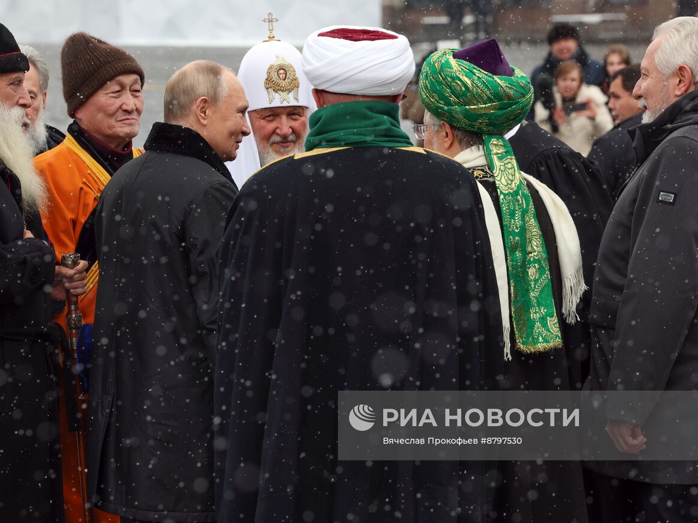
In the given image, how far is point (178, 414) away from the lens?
289 inches

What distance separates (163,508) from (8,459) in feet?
2.36

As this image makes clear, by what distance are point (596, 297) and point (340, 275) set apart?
2.00m

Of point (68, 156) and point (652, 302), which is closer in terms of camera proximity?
point (652, 302)

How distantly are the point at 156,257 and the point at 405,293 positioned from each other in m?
2.13

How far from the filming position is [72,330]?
8.32 meters

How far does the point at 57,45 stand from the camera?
107ft

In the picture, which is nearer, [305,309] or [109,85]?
[305,309]

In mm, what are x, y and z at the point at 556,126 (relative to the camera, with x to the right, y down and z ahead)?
(1852, -1206, 17573)

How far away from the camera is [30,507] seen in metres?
7.76

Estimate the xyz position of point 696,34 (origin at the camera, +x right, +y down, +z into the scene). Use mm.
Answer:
(1291, -845, 7308)

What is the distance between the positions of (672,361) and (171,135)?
2186mm

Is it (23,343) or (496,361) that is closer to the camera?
(496,361)

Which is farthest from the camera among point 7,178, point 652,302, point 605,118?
point 605,118

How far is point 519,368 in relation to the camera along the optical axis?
677 cm

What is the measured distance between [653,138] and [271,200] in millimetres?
2334

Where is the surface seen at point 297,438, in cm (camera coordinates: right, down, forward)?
(-14, 48, 532)

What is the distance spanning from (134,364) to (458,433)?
2.38 meters

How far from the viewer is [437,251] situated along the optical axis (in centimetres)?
535

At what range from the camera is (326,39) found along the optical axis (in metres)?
5.45

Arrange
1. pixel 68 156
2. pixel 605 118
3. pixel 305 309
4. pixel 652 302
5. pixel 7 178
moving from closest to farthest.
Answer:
pixel 305 309 → pixel 652 302 → pixel 7 178 → pixel 68 156 → pixel 605 118

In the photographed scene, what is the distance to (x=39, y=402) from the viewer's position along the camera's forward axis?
781cm

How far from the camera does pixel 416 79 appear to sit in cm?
1674
